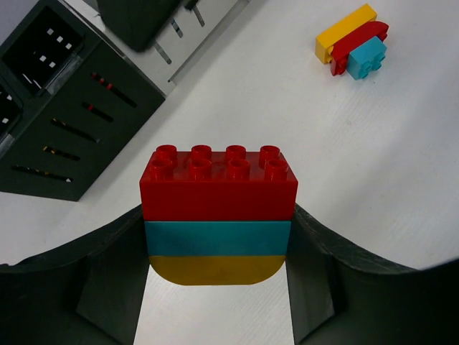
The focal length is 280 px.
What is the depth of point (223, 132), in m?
0.347
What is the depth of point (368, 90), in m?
0.310
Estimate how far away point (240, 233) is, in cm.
12.2
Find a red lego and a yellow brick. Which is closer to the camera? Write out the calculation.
Red lego: pixel (201, 183), depth: about 10.9 cm
Yellow brick: pixel (179, 269), depth: about 13.0 cm
Depths: 10.9 < 13.0
Closer to the camera: red lego
